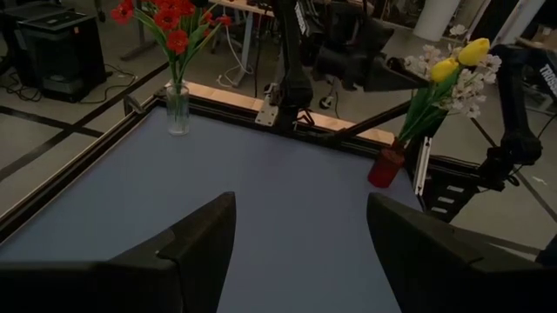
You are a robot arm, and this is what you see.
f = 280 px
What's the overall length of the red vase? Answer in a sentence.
That's around 11.9 cm.
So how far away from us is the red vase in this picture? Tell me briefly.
Roughly 66.2 cm.
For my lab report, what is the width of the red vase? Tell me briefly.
About 5.7 cm.
